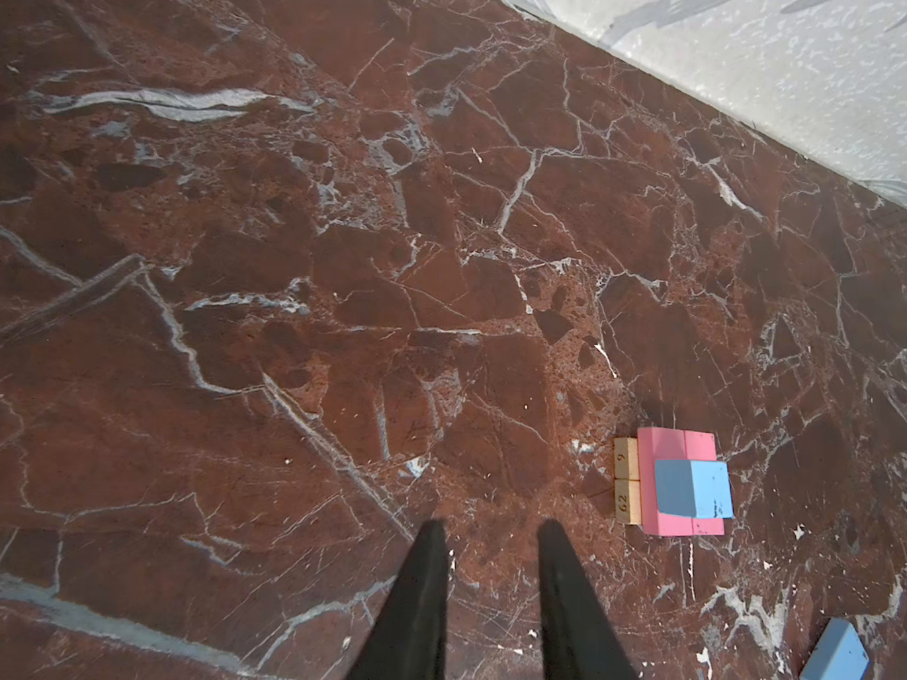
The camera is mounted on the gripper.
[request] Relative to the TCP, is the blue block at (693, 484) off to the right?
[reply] Yes
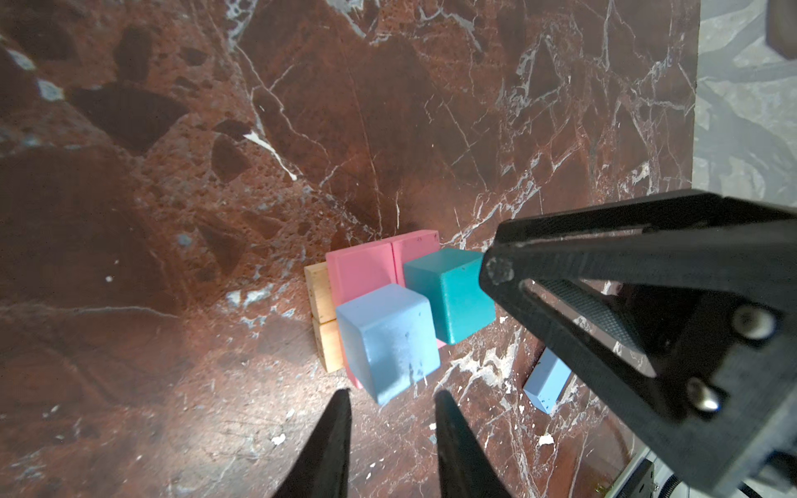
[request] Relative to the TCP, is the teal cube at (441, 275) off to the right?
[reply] Yes
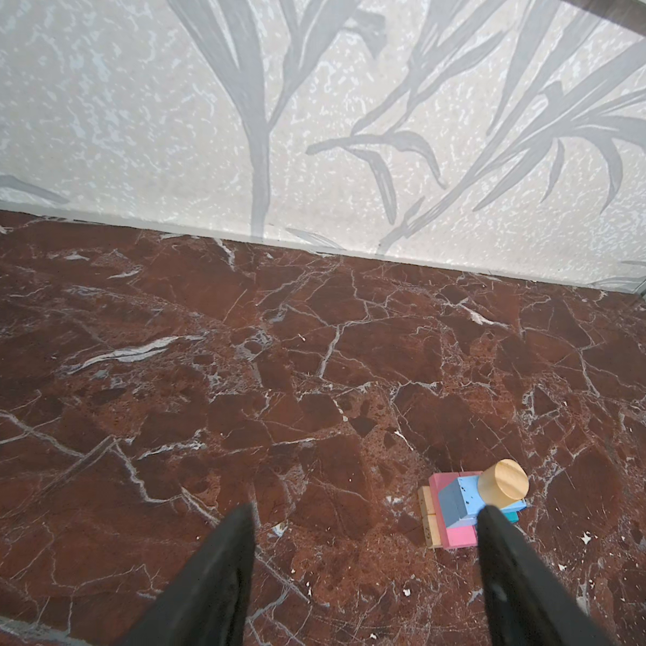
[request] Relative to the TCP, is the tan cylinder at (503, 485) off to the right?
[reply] Yes
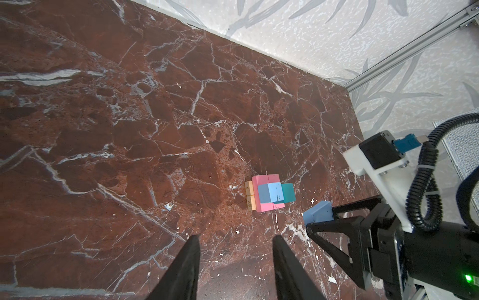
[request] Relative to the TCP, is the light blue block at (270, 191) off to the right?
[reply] Yes
